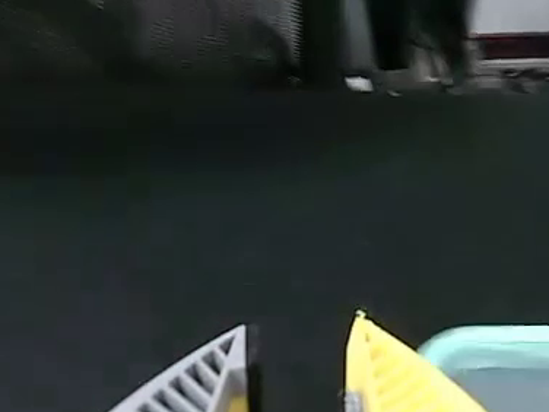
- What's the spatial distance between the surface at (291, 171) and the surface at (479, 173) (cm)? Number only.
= 11.5
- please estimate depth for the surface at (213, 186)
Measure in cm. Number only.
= 40.9
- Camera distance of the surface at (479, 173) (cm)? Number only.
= 40.2
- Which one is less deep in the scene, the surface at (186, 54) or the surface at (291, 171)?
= surface at (291, 171)
